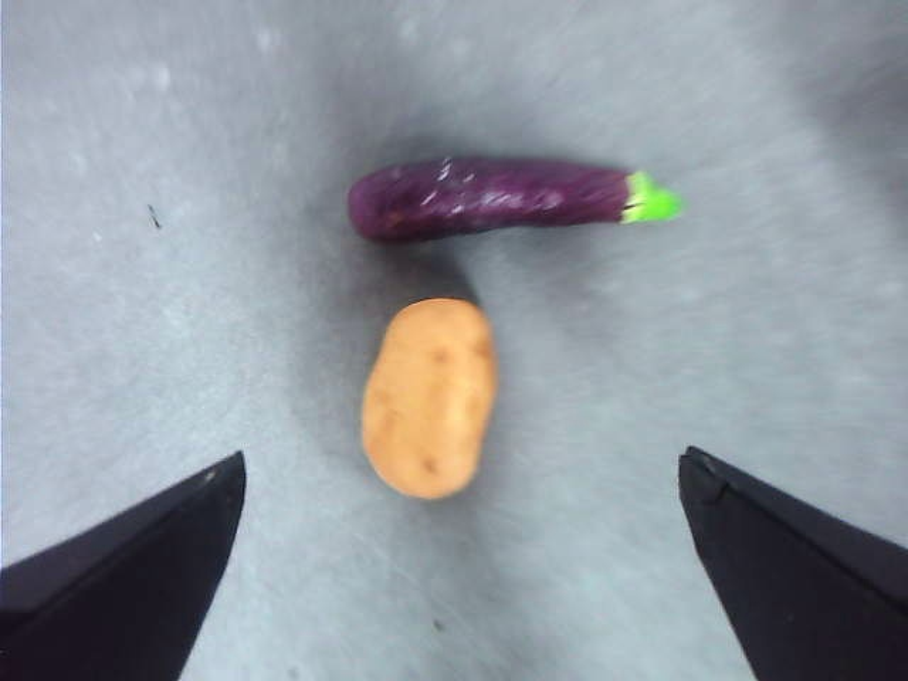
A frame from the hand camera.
Question: How big is the eggplant seen at (497,196) along its longest side? No need to be exact. Tell me briefly.
Answer: Around 0.16 meters, longest side.

Question: How wide is the eggplant seen at (497,196), so I know how far to open the claw? No need to be exact. Tell me briefly.
Answer: About 0.03 meters, judging by the image.

Question: How far do you reckon the potato seen at (429,396) is from the eggplant seen at (497,196)? No need to be exact. Tell me briefly.
Answer: Approximately 0.11 meters.

